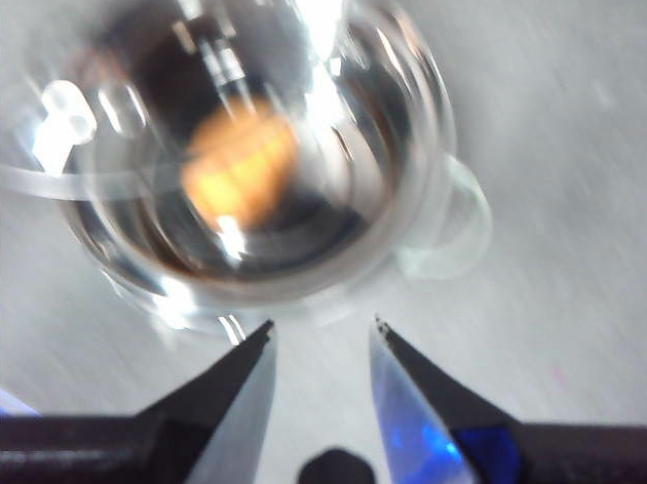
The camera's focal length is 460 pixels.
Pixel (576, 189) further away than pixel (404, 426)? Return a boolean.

True

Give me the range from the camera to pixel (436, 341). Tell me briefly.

16 in or so.

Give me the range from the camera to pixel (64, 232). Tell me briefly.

Approximately 16 in.

